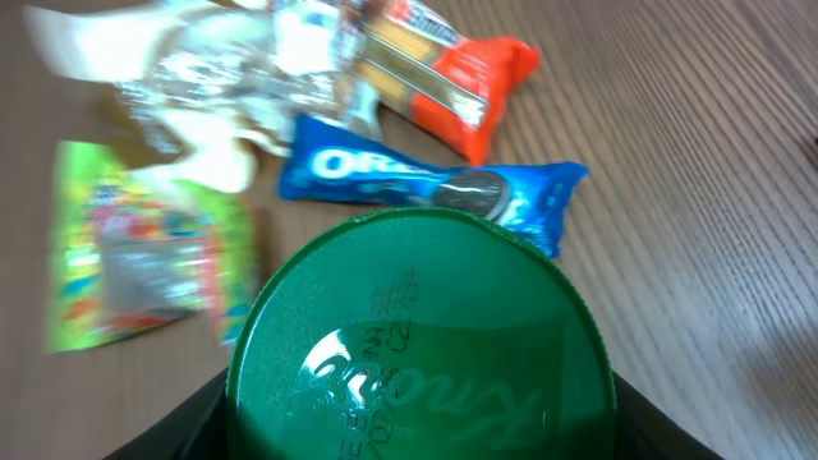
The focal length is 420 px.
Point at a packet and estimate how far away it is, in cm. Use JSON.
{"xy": [345, 168], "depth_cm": 26.0}
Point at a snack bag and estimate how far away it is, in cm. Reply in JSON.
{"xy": [444, 77], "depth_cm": 27.1}
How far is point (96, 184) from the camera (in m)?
0.269
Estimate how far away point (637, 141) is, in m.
0.277
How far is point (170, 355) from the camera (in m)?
0.284
